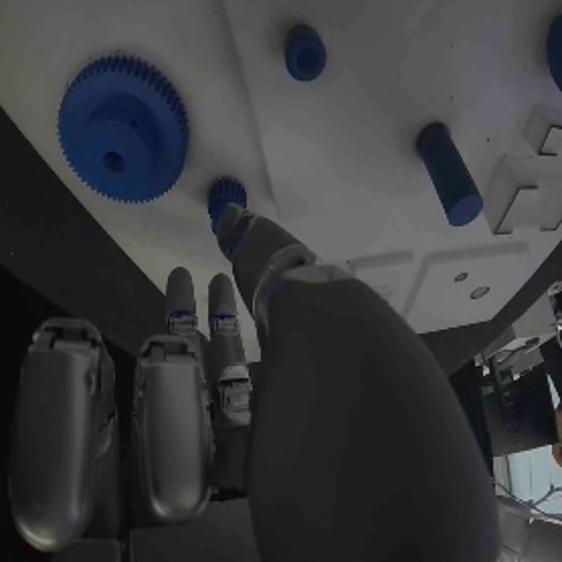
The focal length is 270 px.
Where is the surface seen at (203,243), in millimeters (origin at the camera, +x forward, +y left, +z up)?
(179, 51, 21)

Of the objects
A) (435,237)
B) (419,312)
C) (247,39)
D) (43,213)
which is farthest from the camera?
(419,312)

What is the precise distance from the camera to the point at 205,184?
0.145 metres

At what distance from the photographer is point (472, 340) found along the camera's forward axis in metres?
0.393

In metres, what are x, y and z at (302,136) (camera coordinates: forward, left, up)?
(0.115, -0.009, 0.051)

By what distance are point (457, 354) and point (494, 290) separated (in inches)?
9.54

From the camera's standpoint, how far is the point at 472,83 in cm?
9.4

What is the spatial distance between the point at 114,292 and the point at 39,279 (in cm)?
7.0

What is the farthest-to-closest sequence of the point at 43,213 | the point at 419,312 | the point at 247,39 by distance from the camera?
1. the point at 419,312
2. the point at 43,213
3. the point at 247,39

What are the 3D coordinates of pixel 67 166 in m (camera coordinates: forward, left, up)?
(0.115, 0.110, 0.053)

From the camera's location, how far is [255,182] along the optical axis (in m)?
0.149

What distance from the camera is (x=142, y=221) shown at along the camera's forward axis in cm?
15.6

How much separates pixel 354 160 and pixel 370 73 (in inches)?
1.43

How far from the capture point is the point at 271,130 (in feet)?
0.364

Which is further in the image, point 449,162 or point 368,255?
point 368,255

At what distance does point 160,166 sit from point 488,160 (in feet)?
0.599

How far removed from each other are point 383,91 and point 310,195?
55 mm

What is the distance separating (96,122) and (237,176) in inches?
2.97

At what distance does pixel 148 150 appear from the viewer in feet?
0.333

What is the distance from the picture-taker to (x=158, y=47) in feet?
0.297

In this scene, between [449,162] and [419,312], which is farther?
[419,312]

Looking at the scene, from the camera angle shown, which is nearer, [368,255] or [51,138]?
[51,138]

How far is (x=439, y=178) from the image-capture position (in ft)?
0.339
